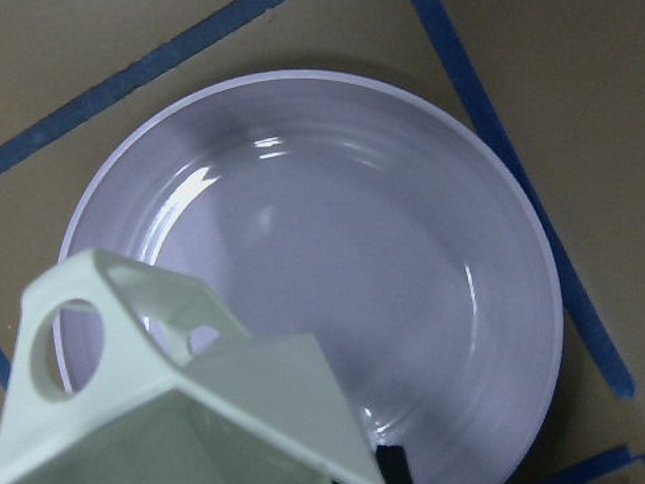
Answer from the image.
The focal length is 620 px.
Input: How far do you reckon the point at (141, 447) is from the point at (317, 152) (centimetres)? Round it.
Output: 13
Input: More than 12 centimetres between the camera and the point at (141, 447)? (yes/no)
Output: Yes
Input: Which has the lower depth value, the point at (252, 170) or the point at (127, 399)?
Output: point at (127, 399)
